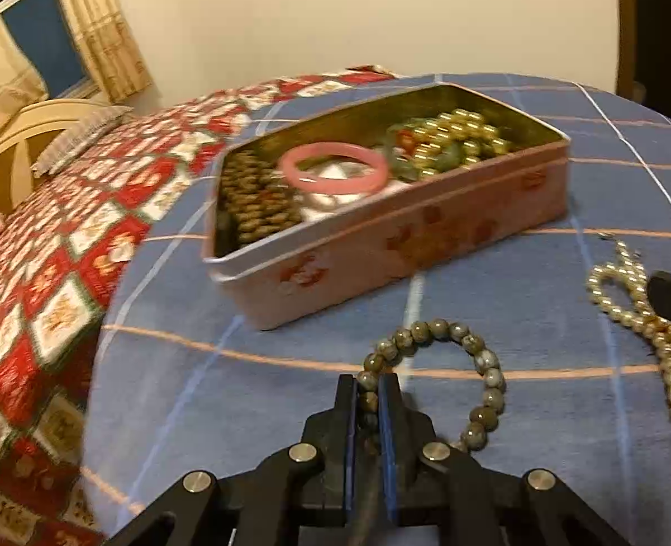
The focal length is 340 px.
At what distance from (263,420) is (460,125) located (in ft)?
0.685

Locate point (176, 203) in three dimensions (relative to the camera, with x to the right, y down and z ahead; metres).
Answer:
(-0.154, -0.068, 0.303)

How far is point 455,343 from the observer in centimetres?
13.6

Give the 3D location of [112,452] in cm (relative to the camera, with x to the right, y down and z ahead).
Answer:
(-11.0, 8.3, 12.3)

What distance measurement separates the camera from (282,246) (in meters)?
0.144

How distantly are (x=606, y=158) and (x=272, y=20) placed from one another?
1.867 meters

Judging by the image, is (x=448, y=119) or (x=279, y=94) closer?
(x=448, y=119)

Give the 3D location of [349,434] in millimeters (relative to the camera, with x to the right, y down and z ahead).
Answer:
(3, 41, 82)

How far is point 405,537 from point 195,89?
2649 millimetres

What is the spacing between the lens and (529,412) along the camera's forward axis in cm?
10.4

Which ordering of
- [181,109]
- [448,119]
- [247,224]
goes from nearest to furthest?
[247,224]
[448,119]
[181,109]

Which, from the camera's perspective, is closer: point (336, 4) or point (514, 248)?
point (514, 248)

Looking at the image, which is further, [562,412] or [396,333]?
[396,333]

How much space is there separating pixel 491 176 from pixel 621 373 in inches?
4.20

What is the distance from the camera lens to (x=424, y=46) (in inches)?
46.60

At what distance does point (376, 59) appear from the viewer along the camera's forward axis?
4.460 ft

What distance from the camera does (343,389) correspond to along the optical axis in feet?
0.350

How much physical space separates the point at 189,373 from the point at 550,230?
0.207 m

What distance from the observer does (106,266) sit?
11.81 inches

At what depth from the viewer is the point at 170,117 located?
2.674ft

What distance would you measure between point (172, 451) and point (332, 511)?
0.095 metres

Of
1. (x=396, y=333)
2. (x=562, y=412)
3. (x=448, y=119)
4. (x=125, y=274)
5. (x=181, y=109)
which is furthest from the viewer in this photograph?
(x=181, y=109)

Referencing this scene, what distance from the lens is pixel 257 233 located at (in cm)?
18.0
